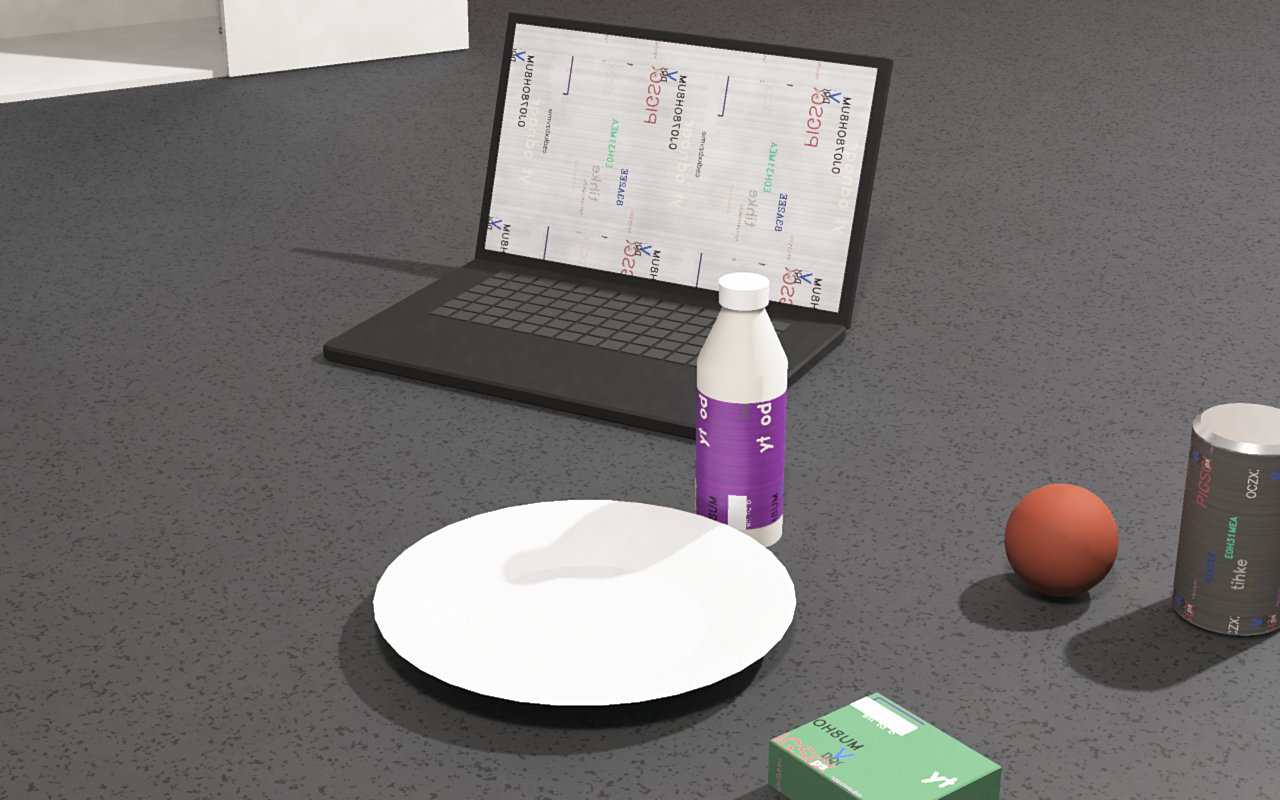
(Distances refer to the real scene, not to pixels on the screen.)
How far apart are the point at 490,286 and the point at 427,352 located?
14.8 cm

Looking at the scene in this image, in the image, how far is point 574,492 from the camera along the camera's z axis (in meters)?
1.350

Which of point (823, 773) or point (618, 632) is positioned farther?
point (618, 632)

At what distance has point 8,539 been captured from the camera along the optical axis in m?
1.288

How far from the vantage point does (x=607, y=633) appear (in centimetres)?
117.3

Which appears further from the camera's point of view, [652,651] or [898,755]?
[652,651]

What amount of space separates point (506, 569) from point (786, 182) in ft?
1.650

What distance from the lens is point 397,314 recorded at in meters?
1.616

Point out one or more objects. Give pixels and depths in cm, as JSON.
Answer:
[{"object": "can", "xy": [1231, 523], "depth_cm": 114.7}, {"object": "plate", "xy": [584, 602], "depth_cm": 120.6}]

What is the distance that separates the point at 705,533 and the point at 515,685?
0.194m

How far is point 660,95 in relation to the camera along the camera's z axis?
1656mm

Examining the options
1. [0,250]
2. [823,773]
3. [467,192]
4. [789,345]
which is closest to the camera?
[823,773]

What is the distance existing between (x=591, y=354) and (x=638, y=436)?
128 mm

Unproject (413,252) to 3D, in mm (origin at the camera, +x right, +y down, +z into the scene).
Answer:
(-198, -129, 1788)

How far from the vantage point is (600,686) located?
111.7cm

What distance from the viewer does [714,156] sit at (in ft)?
5.372

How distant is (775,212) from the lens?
161.6 cm

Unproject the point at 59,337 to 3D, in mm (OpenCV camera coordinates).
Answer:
(-455, -49, 1603)
